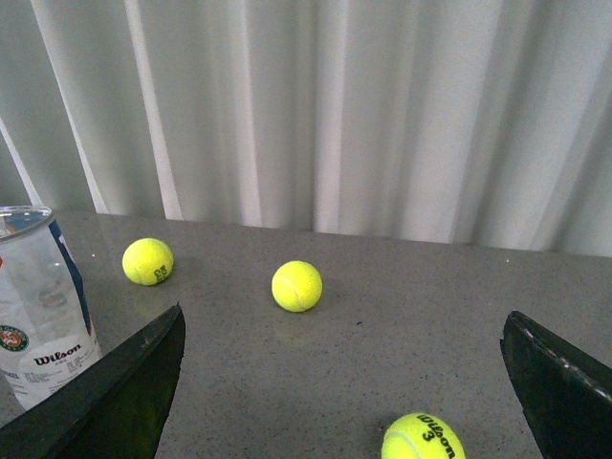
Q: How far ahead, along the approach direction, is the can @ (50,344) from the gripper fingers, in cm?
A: approximately 14.2 centimeters
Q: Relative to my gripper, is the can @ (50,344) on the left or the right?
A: left
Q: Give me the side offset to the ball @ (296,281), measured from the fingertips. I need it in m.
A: 0.022 meters to the left
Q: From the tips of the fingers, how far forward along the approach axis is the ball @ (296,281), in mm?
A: approximately 326 millimeters
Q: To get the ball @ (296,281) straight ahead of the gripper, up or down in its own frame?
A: down
